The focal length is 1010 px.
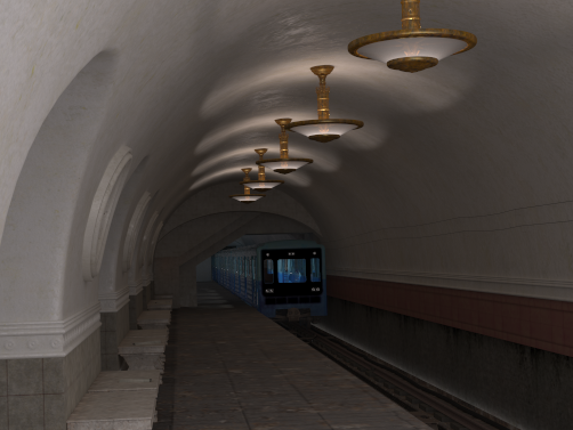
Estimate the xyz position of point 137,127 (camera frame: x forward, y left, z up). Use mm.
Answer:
(8994, 1325, 781)

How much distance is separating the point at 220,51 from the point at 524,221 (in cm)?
580

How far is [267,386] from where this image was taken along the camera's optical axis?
12.7 meters

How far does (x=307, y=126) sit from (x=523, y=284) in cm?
393

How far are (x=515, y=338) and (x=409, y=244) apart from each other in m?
6.33

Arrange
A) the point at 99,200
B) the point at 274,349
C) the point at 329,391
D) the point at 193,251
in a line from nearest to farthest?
the point at 99,200 → the point at 329,391 → the point at 274,349 → the point at 193,251

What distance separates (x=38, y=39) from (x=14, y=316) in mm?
3600

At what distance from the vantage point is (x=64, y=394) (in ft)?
23.5

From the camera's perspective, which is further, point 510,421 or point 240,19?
point 510,421

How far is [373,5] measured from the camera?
975 cm

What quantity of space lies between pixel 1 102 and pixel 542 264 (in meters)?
10.5

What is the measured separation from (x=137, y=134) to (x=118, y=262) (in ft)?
14.4

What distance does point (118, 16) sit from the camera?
5.24 metres

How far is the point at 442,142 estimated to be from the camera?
48.8ft

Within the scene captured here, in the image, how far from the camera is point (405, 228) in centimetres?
2055

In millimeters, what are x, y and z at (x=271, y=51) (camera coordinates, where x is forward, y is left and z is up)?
(11091, 170, 1780)

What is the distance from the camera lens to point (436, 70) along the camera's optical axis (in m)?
12.0

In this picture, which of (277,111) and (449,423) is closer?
(449,423)

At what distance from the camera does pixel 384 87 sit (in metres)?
13.7

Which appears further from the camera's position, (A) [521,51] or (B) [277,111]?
(B) [277,111]

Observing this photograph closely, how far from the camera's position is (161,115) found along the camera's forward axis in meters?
10.1

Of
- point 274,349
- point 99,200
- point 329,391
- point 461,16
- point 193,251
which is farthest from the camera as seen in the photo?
point 193,251

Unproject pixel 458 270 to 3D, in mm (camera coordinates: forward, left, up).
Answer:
(17306, -2927, -956)
